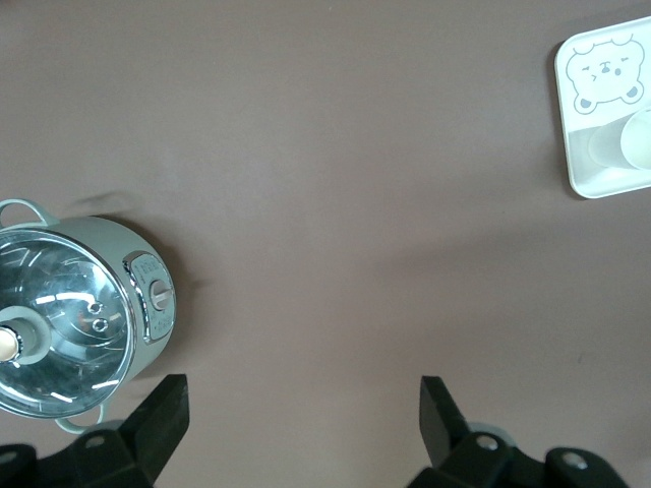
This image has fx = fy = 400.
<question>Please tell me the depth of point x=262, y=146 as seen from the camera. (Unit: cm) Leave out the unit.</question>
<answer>56.5</answer>
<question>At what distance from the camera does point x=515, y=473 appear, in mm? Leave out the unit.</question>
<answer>98</answer>
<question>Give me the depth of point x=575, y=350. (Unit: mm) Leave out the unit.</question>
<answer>596</answer>
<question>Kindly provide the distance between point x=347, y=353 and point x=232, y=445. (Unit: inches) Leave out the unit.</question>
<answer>9.8</answer>
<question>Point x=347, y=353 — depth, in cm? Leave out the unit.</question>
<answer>60.9</answer>
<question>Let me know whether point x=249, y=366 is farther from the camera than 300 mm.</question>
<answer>Yes.</answer>
